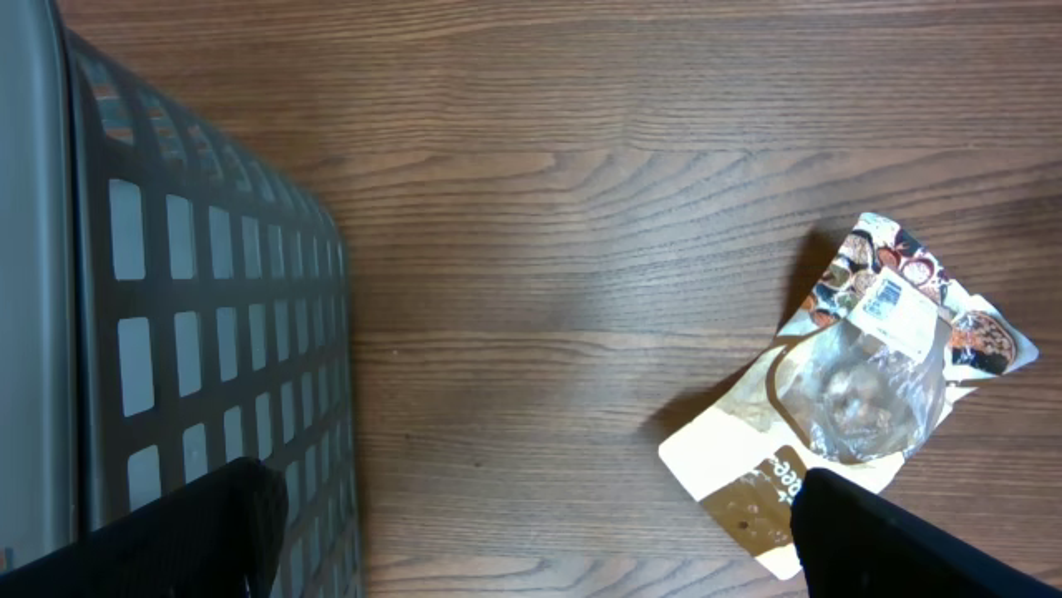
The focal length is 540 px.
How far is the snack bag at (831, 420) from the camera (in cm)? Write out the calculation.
Real size ≈ 19.1 cm
Opposite edges: (732, 535), (953, 281)
Size in pixels = √((953 - 732)² + (535 - 281)²) = 337 px
Distance from the camera = focal length · real size / size in pixels = 540 · 19.1 / 337 = 30.6 cm
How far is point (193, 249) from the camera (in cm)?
16.9
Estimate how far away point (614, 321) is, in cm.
37.3
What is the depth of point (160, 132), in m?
0.16
